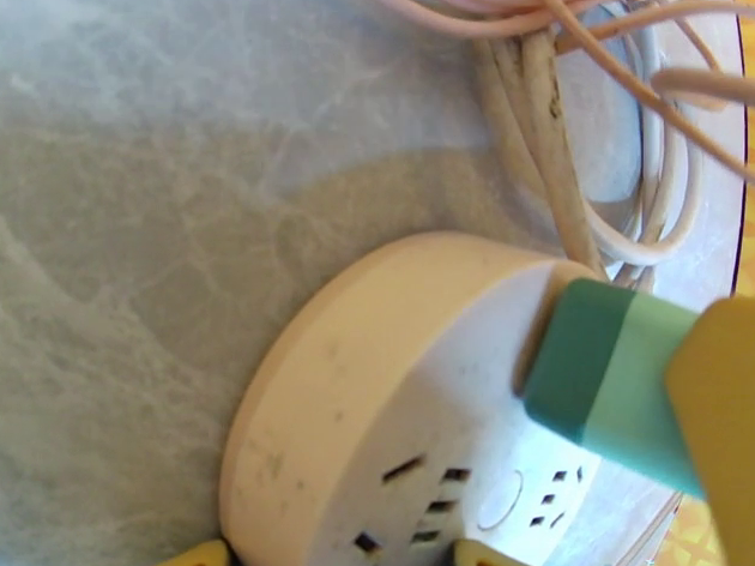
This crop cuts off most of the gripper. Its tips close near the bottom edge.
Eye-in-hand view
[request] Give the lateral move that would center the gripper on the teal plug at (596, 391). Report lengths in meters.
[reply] 0.037 right
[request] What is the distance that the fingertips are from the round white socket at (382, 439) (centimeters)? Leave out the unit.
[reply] 3.9
